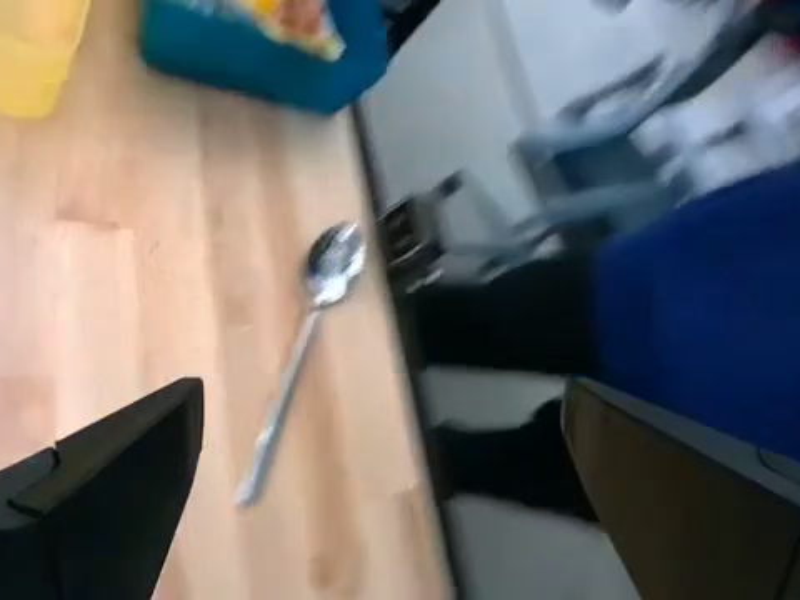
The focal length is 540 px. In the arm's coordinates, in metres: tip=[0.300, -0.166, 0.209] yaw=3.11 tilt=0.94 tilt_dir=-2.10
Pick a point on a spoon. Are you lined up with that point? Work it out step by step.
Spoon: pixel (339, 249)
Spot straight below the gripper: (127, 497)
Offset right in the picture ≈ 0.115 m
Offset up in the picture ≈ 0.174 m
Picture right, in the arm's axes = (cos(yaw), sin(yaw)) = (cos(3.11), sin(3.11)) = (-1.000, 0.032)
Picture up, in the arm's axes = (-sin(yaw), cos(yaw)) = (-0.032, -1.000)
Move = offset right · picture right + offset up · picture up = 0.115 · (-1.000, 0.032) + 0.174 · (-0.032, -1.000) = (-0.121, -0.170) m
Target = tip + move = (0.300, -0.166) + (-0.121, -0.170) = (0.179, -0.336) m
Length of the move = √((-0.121)² + (-0.170)²) = 0.209 m
Lined up (within 0.02 m)? 0.209 ≥ 0.02, so no
